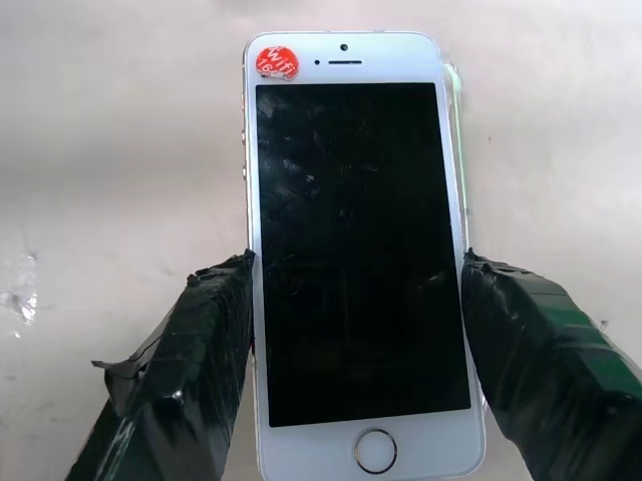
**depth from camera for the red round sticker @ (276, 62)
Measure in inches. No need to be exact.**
4

